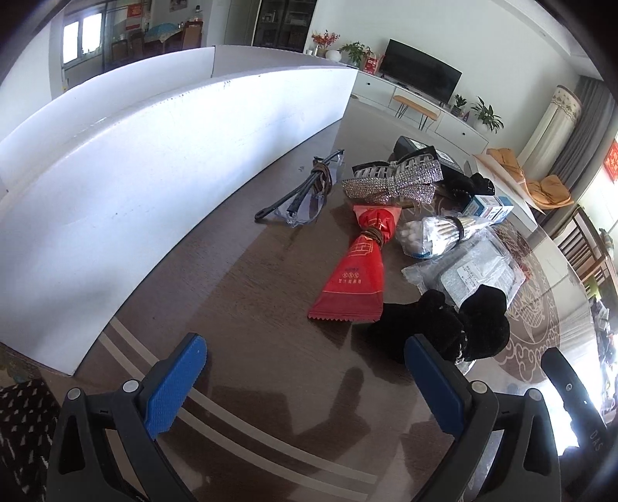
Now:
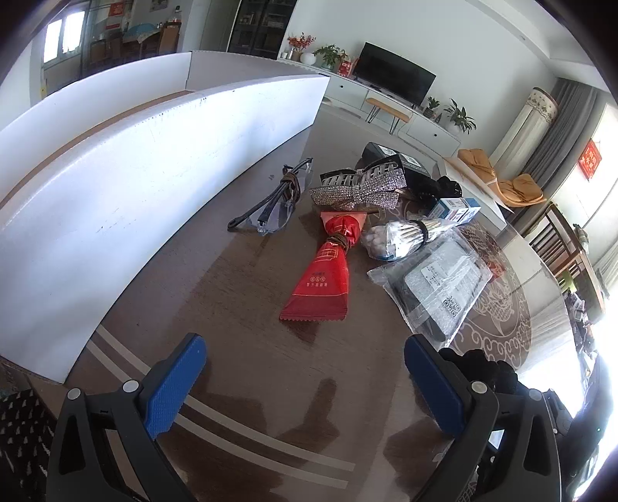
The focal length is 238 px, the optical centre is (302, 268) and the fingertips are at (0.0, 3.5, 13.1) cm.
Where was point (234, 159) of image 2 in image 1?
[261, 148]
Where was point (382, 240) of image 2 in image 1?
[418, 236]
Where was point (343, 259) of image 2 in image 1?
[378, 254]
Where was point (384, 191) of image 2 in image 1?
[420, 184]
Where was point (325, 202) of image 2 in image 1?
[358, 194]
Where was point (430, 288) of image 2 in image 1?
[466, 289]
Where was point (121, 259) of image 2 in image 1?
[137, 249]
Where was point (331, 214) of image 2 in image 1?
[365, 207]
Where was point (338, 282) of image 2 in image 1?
[373, 279]
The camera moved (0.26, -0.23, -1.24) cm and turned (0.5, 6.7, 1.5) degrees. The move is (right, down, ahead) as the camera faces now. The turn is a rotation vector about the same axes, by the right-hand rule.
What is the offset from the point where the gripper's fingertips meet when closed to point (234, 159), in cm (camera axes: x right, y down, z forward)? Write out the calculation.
In image 1: (261, 148)
Lens distortion: noticeable, but triangulation still works here
Without the rotation = (261, 148) rotated by (-0.5, -6.7, -1.5) degrees = (229, 149)
Disparity in y = 149 − 159 = -10 px
Pixels from centre = 149 − 268 = -119 px
Depth = (focal length × move down − pixels from centre × move ahead) ÷ disparity = (238 × (-0.23) − (-119) × (-1.24)) ÷ (-10) = (-54.74 − 147.56) ÷ (-10) = -202.3 ÷ (-10) = 20.2 cm
Right of the camera ≈ -6.5 cm
Down from the camera ≈ -10.2 cm
Offset = (right, down, depth) − fingertips = (-6.5, -10.2, 20.2) − (0.0, 3.5, 13.1) = (-6.5, -13.7, 7.1) cm
Between the fingers? no
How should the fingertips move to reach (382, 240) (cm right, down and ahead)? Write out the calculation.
In image 1: (418, 236)
Lens distortion: small
Without the rotation = (418, 236) rotated by (-0.5, -6.7, -1.5) degrees = (384, 237)
Disparity in y = 237 − 240 = -3 px, too small to triangulate
Estimated depth ≈ 19.7 cm
Right of the camera ≈ 6.9 cm
Down from the camera ≈ -2.4 cm
Offset = (right, down, depth) − fingertips = (6.9, -2.4, 19.7) − (0.0, 3.5, 13.1) = (6.9, -5.9, 6.6) cm
Between the fingers? no
